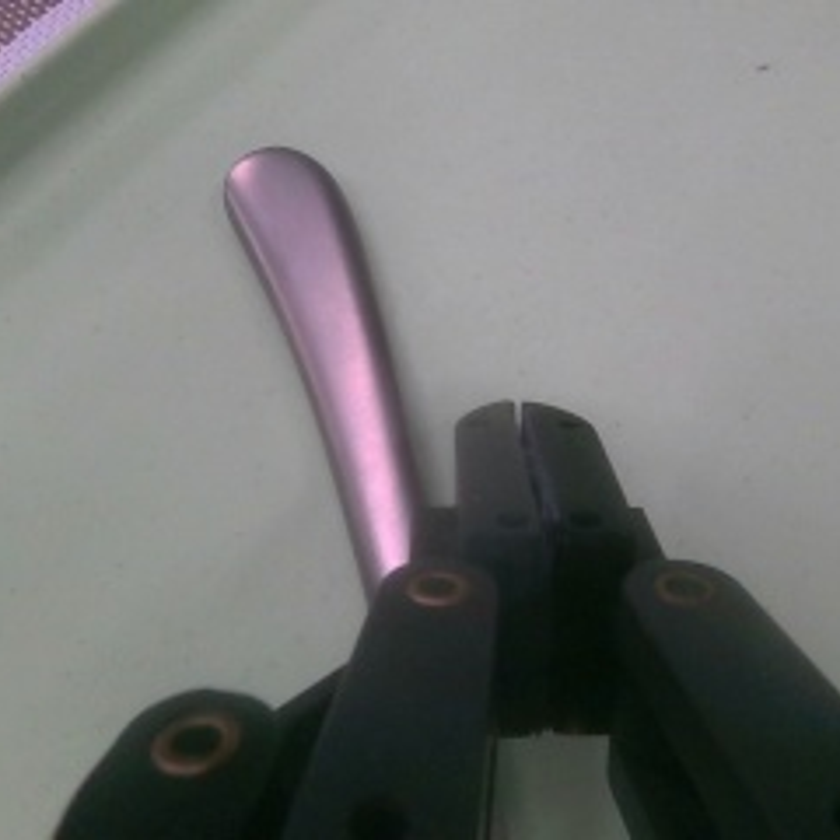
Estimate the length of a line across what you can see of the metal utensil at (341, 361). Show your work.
Actual span ≈ 1.4 cm
Opposite edges: (302, 376), (388, 345)
Span in pixels = √((388 - 302)² + (376 - 345)²) = 91 px
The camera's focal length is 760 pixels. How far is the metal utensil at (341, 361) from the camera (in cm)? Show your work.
Distance = focal length · actual span / span in pixels = 760 · 1.4 / 91 = 11.7 cm
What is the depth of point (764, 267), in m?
0.129
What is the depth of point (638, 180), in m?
0.134
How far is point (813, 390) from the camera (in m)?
0.123
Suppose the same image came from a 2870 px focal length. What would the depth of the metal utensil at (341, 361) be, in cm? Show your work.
Distance = focal length · actual span / span in pixels = 2870 · 1.4 / 91 = 44.2 cm
